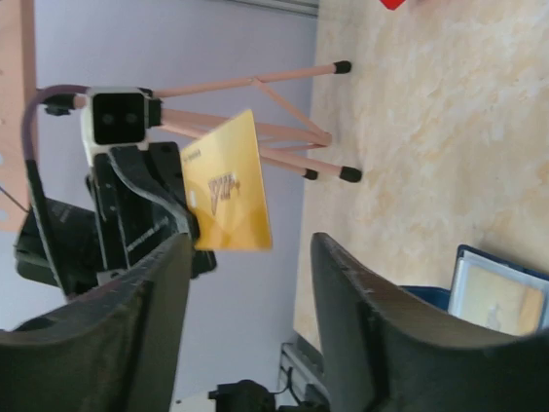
required lateral move for the gold card at (220, 159):
left
forward distance from the fingertips along the gripper's pointing direction to the gold card at (220, 159) (inches):
2
